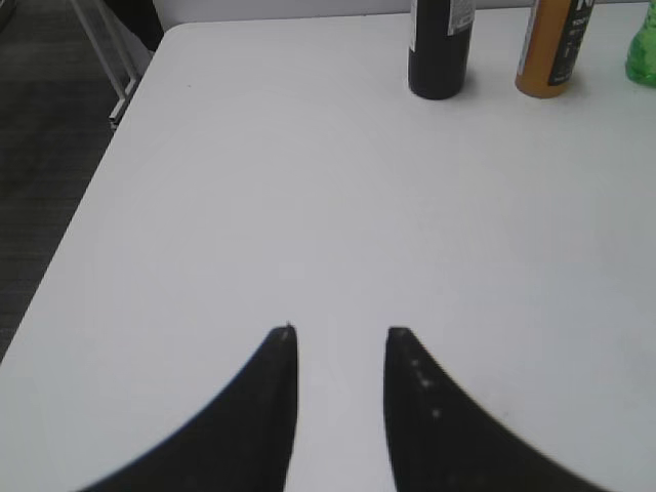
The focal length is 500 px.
| depth of pixel column 136, row 341 | 37 cm. |
| pixel column 248, row 67 camera range | 59 cm. |
| distance from pixel column 305, row 358 to pixel column 628, row 168 | 32 cm. |
| depth reading for pixel column 537, row 148 | 47 cm. |
| distance camera to pixel column 628, row 168 | 44 cm. |
| range to pixel column 196, row 265 | 41 cm. |
| measured depth of pixel column 305, row 358 | 35 cm. |
